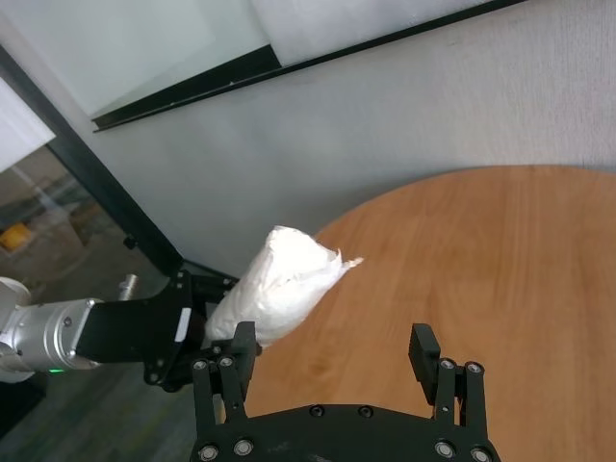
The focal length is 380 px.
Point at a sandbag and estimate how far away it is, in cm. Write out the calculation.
Location: (274, 290)
Opposite edges: (250, 266), (304, 319)
Apparent size = √((304 − 250)² + (319 − 266)²) = 76 px
True size ≈ 4.6 cm
Depth = focal length × true size / apparent size = 380 × 4.6 / 76 = 23.0 cm
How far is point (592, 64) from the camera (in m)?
0.443
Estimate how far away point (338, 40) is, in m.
0.607
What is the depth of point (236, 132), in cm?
103.5
